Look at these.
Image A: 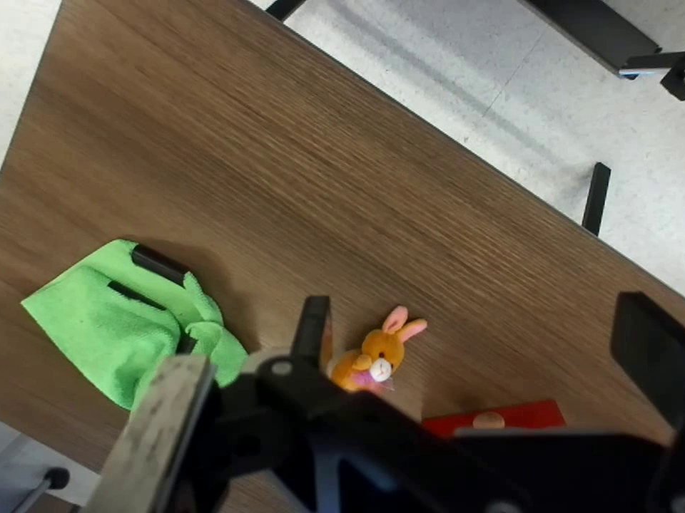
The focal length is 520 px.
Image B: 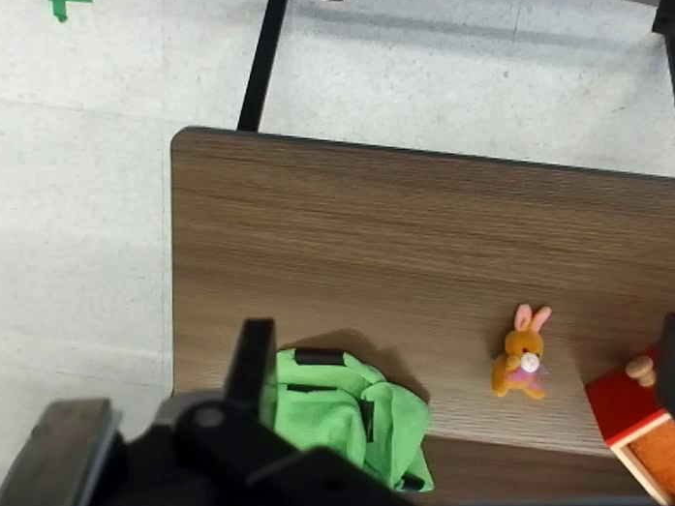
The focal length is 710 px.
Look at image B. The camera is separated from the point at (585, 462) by 29.8 inches.
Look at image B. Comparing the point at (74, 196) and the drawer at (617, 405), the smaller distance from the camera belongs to the drawer at (617, 405).
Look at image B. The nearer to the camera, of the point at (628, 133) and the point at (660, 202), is the point at (660, 202).
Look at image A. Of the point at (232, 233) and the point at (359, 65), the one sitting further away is the point at (359, 65).
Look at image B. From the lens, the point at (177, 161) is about 26.1 inches away.
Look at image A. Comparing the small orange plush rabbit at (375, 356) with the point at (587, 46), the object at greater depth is the point at (587, 46).
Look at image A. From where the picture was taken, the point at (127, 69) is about 17.2 inches away.
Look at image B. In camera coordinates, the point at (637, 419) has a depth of 26.3 inches.
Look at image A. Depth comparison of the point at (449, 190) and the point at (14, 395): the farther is the point at (14, 395).
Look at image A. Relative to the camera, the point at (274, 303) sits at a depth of 19.1 inches.
